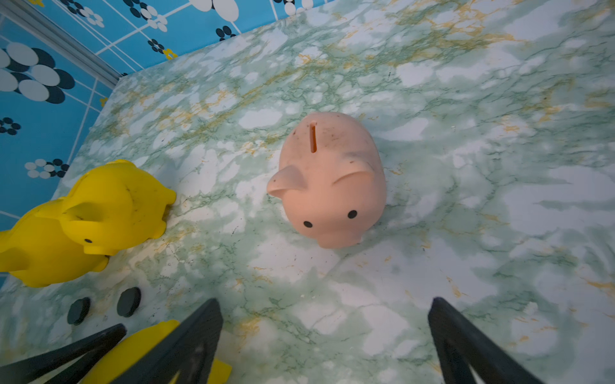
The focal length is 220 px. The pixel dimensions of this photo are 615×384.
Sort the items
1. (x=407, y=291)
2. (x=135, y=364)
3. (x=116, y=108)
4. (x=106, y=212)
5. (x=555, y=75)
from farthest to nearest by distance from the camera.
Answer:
(x=116, y=108) > (x=106, y=212) > (x=555, y=75) > (x=407, y=291) > (x=135, y=364)

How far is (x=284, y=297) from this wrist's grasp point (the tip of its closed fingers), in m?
0.153

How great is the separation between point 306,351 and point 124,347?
0.153 meters

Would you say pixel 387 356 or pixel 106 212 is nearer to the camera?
pixel 387 356

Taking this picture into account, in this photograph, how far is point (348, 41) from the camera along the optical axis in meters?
0.356

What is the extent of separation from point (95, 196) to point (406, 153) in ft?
1.247

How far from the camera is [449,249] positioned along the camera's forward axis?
201 mm

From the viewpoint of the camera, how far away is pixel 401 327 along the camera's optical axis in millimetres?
190

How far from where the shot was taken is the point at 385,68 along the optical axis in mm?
309

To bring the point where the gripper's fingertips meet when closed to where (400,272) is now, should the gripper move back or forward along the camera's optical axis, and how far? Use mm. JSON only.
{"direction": "forward", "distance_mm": 111}

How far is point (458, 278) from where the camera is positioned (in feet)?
0.624

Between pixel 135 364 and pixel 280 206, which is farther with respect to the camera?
pixel 280 206

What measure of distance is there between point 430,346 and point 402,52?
0.334 meters

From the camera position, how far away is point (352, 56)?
339 mm

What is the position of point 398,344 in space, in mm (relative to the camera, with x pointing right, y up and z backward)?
(68, -127, -186)

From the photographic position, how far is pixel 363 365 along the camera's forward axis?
0.188 meters

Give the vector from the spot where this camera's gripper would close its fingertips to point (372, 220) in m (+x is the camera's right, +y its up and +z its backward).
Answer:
(0.045, 0.025, -0.087)

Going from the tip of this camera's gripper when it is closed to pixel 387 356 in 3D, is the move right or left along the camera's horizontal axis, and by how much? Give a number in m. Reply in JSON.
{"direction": "right", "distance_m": 0.058}

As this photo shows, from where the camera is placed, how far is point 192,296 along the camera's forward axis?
268mm

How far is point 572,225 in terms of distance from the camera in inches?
7.06

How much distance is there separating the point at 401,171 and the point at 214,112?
0.349 meters

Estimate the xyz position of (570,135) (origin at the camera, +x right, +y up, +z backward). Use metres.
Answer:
(0.241, 0.047, -0.205)

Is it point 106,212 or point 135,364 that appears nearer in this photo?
point 135,364

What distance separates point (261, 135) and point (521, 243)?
330 mm

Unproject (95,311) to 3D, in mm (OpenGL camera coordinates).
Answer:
(-324, -166, -310)

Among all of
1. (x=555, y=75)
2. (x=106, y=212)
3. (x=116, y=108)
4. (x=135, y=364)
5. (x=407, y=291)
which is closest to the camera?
(x=135, y=364)

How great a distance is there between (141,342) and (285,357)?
0.126 m
